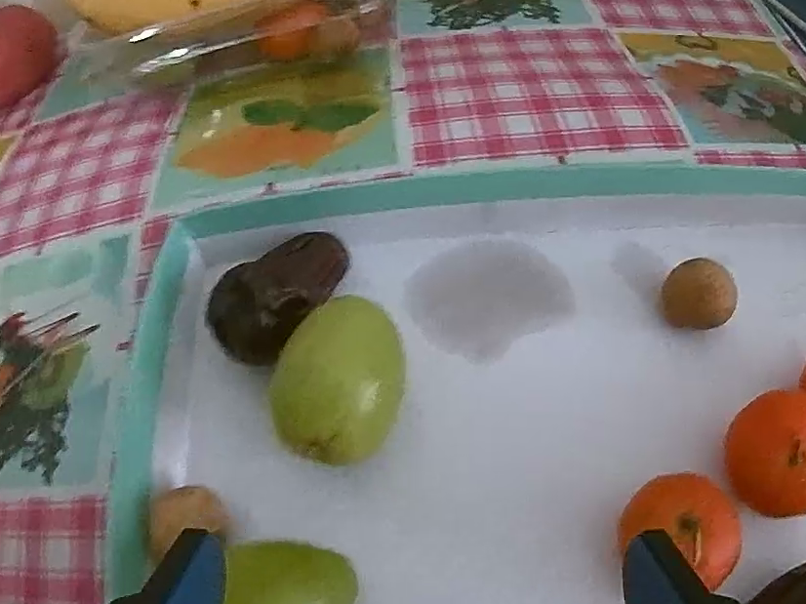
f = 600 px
Q1. Grasp planning: width of the smooth green fruit at [338, 382]? Tell me briefly.
A1. It's about 3.7 cm across.

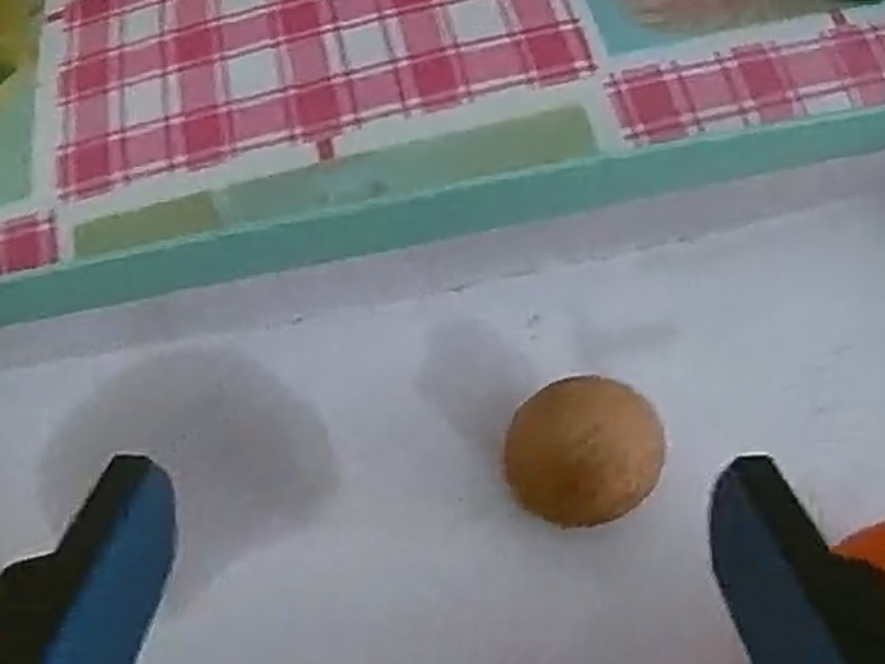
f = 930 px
Q2. Grasp planning: width of the small round brown fruit at [587, 443]? Tell me briefly.
A2. It's about 2.7 cm across.

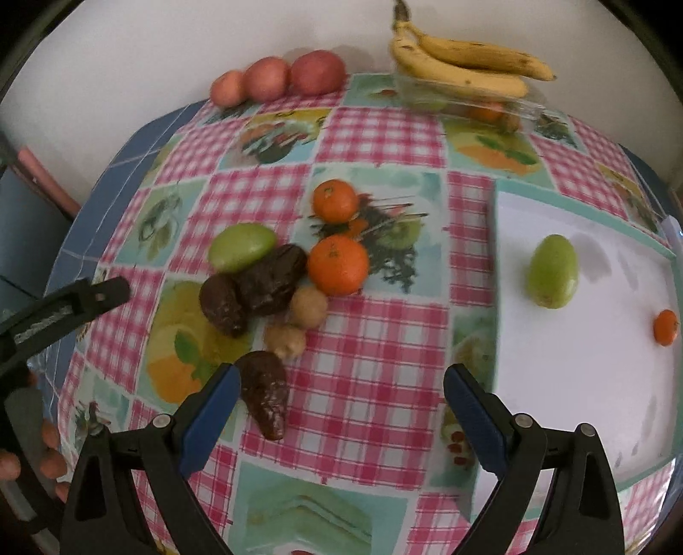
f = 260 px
Q3. Grasp planning: width of the orange at [337, 263]? Tell me briefly.
A3. It's about 3.8 cm across.

